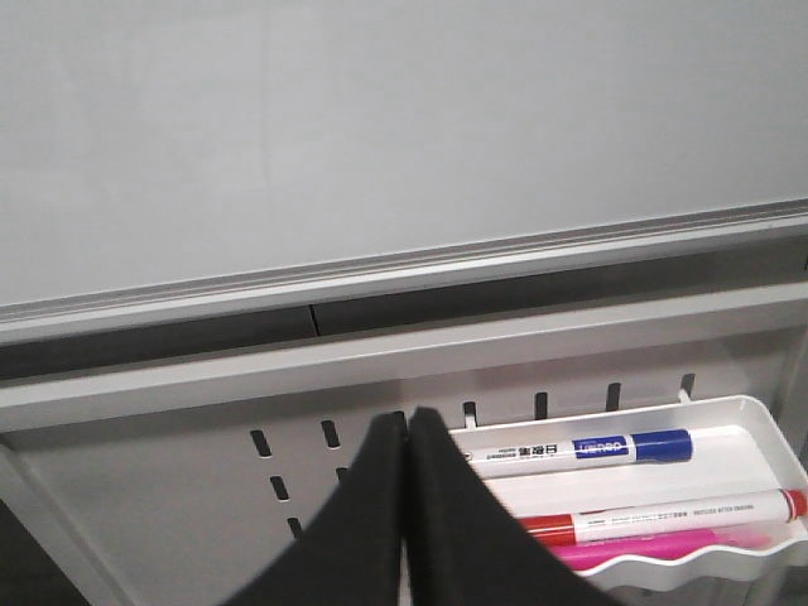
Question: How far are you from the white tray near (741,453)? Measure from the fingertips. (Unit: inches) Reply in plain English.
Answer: The straight-line distance between the gripper tips and the white tray near (741,453) is 9.9in.

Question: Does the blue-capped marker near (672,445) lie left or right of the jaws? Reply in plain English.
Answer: With the gripper as reference, the blue-capped marker near (672,445) sits to the right.

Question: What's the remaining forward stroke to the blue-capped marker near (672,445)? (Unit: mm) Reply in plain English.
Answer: Only counting the approach direction, the blue-capped marker near (672,445) is forward of the fingertip plane by 155mm.

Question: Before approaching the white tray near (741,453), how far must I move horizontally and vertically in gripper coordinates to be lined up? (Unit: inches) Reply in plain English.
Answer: Aligning the claw with the white tray near (741,453) in the gripper frame takes 6.4in right and 4.3in down.

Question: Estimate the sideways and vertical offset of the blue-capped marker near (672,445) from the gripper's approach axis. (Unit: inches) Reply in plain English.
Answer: The in-plane displacement from the gripper axis to the blue-capped marker near (672,445) amounts to 5.1in right and 4.1in down.

